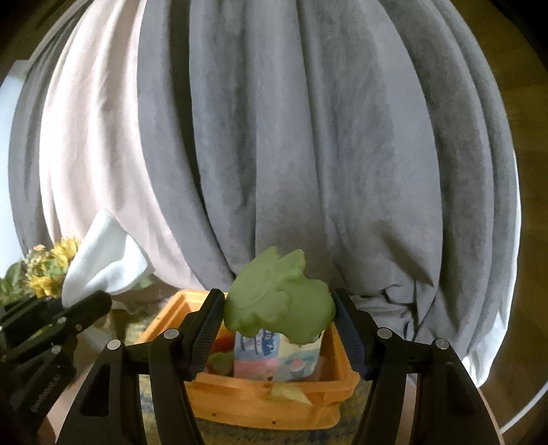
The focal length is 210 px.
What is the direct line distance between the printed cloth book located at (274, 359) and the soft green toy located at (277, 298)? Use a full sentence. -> distance from the printed cloth book located at (274, 359) to the soft green toy located at (277, 298) is roughly 256 mm
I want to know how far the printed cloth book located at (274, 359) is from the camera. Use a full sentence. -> Measured from the camera, the printed cloth book located at (274, 359) is 292 mm away.
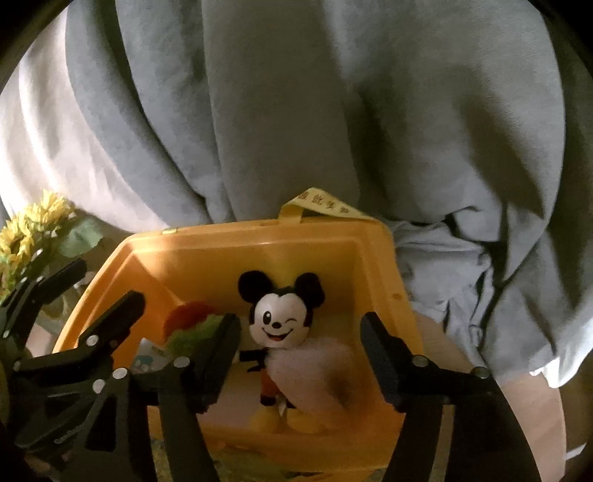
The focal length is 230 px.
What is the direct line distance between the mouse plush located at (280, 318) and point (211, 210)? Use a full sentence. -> distance from the mouse plush located at (280, 318) to point (211, 210) is roughly 155 mm
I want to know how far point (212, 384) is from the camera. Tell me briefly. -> Measured from the camera, point (212, 384) is 70 mm away.
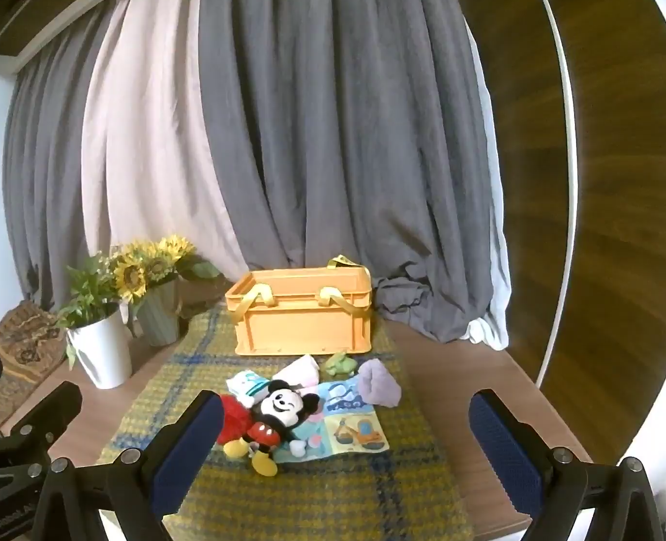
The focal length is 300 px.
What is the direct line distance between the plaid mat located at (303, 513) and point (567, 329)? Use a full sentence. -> distance from the plaid mat located at (303, 513) to point (567, 329) is roughly 474 mm
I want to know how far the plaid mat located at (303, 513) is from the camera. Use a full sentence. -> Measured from the camera, the plaid mat located at (303, 513) is 250 mm away.
